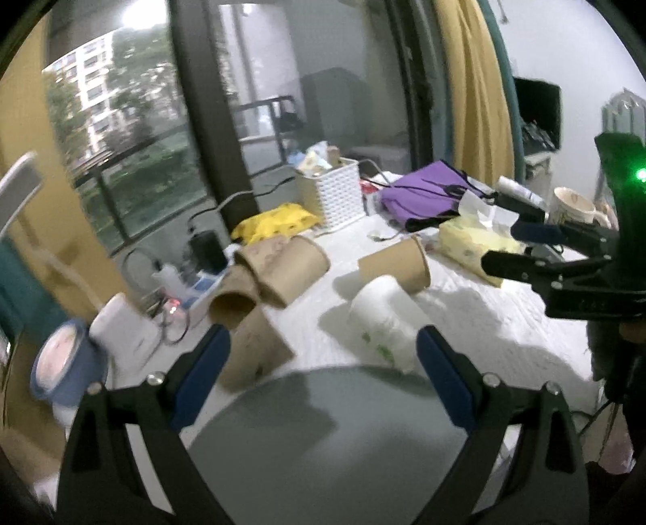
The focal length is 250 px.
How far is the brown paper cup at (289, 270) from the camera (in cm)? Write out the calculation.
Real size ~ 6.0 cm
Edges: (275, 256), (307, 288)
Size in the image = sqrt((307 - 275)**2 + (288 - 256)**2) = 45 px
Distance from the camera = focal length * real size / size in the image = 250 * 6.0 / 45 = 33.3 cm
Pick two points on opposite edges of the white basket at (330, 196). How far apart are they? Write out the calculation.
Real size ~ 11.4 cm
Edges: (304, 206), (360, 186)
Size in the image = sqrt((360 - 304)**2 + (206 - 186)**2) = 59 px
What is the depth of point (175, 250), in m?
0.477
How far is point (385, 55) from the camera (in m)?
0.710
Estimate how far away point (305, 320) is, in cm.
30.9
